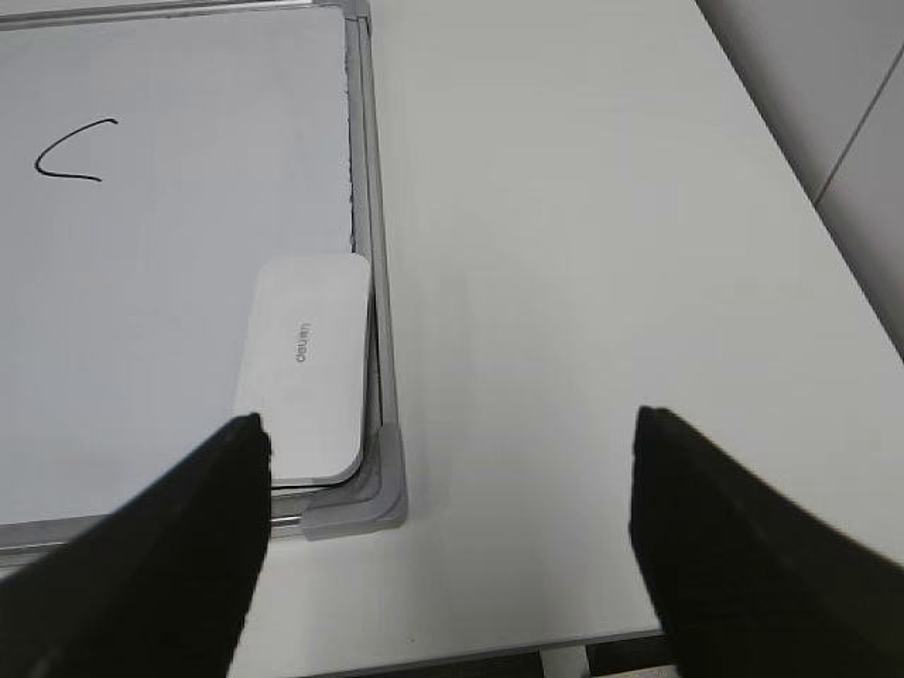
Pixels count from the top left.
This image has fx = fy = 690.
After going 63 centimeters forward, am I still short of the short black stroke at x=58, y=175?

no

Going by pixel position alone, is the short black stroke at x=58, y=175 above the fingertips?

Yes.

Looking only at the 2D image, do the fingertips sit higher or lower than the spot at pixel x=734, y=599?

In the 2D image, the fingertips appear higher than the spot at pixel x=734, y=599.

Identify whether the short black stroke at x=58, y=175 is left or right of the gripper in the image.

That's left.

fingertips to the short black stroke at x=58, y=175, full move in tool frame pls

You'd move 25.0 centimeters to the left, 3.5 centimeters down and 36.5 centimeters forward.

